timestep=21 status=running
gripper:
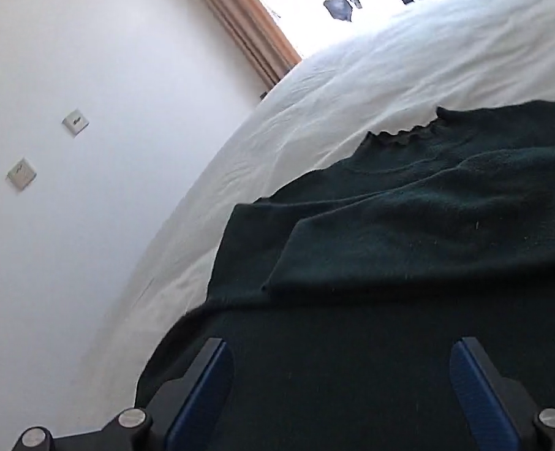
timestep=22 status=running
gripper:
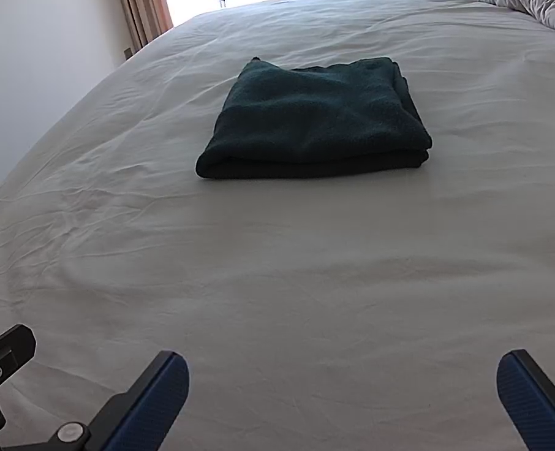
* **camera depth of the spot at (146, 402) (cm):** 9
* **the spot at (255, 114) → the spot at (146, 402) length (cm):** 35
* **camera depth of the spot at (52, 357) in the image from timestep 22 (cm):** 26
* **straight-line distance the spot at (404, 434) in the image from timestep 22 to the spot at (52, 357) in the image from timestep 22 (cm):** 27
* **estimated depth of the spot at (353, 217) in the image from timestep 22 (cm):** 31
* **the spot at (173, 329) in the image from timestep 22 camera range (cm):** 26
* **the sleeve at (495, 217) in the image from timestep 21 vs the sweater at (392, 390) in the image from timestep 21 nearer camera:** sweater
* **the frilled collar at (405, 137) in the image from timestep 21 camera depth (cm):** 37
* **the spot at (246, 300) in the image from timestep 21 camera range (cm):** 31
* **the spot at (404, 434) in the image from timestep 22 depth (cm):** 17
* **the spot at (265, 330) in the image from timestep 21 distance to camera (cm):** 27
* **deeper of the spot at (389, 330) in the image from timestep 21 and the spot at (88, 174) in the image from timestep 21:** spot at (88, 174) in the image from timestep 21
